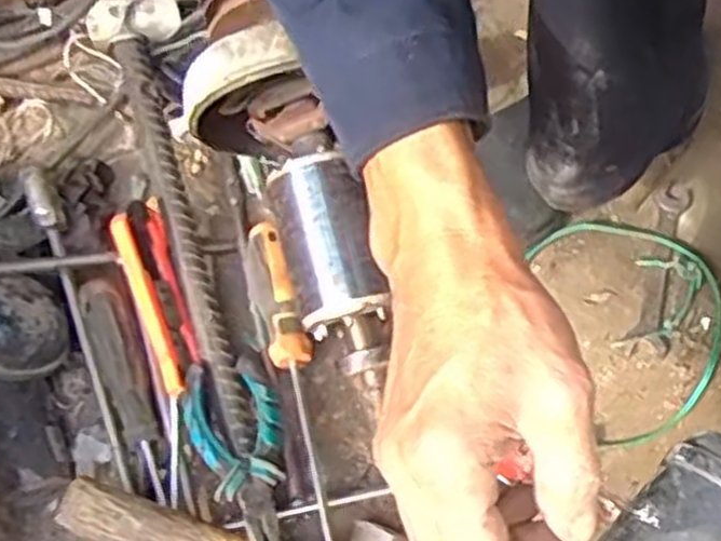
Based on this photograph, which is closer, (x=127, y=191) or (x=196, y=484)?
(x=196, y=484)

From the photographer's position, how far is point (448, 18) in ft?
1.104

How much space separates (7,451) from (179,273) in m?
0.154

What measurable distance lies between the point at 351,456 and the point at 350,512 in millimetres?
43

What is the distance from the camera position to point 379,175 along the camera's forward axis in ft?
1.099

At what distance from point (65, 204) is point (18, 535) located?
0.226 m

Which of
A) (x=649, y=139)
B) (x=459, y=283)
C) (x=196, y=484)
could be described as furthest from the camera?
(x=196, y=484)

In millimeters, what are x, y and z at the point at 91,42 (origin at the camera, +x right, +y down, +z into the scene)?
(-203, -173, 729)

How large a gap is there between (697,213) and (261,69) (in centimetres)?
33.5

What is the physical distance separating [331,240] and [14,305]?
0.670 ft

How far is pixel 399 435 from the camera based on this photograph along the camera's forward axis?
296mm

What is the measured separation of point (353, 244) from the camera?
0.562 meters

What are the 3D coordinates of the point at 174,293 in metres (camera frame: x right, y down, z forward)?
(-0.120, 0.017, 0.596)

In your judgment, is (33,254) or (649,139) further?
(33,254)

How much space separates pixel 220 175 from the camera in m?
0.676

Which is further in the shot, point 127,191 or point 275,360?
point 127,191

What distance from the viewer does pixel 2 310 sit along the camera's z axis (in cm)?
57.9

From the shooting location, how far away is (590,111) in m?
0.444

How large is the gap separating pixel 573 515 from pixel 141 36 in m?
0.521

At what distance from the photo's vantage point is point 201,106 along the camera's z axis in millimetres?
575

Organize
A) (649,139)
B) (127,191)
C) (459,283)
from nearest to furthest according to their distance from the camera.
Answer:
(459,283)
(649,139)
(127,191)

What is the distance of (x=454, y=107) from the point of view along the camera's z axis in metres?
0.325

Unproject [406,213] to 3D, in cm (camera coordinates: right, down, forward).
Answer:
(1.8, -2.1, 32.6)
